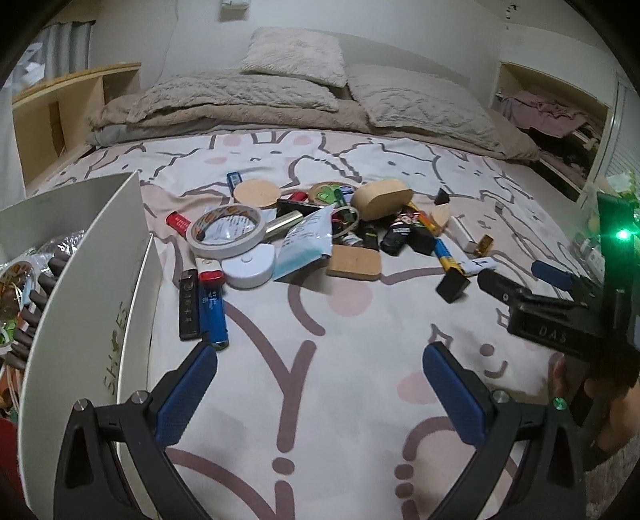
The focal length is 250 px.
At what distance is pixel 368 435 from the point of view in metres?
0.137

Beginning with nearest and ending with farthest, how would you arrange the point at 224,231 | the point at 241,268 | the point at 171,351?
the point at 171,351, the point at 241,268, the point at 224,231

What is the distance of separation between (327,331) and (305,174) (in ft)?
0.970

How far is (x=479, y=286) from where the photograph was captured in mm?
172

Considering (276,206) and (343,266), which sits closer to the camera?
(343,266)

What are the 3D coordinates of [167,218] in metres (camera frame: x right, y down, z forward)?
(-0.204, -0.075, 0.283)

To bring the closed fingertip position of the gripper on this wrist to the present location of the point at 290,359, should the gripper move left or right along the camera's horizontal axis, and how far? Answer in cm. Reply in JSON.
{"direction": "left", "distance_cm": 2.0}

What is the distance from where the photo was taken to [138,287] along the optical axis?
15.2 centimetres

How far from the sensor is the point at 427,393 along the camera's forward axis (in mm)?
161

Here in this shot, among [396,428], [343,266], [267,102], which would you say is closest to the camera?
[396,428]

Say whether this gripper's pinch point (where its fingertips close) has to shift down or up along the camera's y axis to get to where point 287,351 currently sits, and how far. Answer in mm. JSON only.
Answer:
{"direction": "down", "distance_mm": 24}

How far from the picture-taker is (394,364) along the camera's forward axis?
0.178 m

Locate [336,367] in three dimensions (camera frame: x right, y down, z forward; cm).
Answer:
(1.4, 7.0, 17.4)

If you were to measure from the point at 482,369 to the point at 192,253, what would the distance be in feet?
1.037

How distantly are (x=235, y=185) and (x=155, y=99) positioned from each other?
0.530m

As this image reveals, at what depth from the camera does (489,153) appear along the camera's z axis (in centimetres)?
76.0

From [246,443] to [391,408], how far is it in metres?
0.103

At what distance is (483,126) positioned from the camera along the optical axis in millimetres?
725

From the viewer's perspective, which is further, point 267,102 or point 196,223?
point 267,102

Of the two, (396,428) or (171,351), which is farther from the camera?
(171,351)

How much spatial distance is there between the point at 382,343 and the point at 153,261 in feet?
0.714

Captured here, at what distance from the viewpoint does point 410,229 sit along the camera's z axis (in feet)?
0.934

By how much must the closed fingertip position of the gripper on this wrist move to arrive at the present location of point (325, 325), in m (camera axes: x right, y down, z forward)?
(0.006, 0.008, 0.071)

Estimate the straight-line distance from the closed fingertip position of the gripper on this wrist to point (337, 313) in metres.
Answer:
0.081

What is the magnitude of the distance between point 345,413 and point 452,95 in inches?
46.75

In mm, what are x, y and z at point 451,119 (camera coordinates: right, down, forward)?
(514, -598, 704)

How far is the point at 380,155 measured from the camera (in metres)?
0.510
